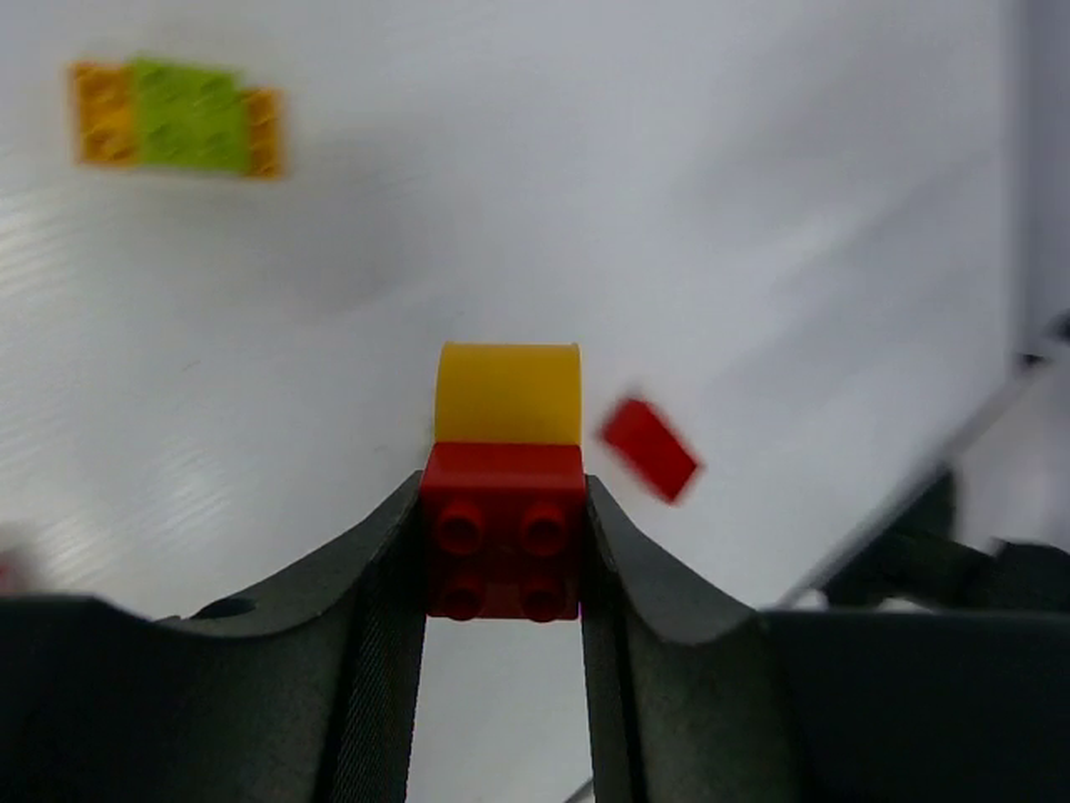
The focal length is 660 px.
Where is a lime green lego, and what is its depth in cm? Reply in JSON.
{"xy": [191, 121], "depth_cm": 20.7}
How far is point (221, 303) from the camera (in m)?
0.257
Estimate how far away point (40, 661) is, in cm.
3.4
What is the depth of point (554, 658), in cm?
39.4
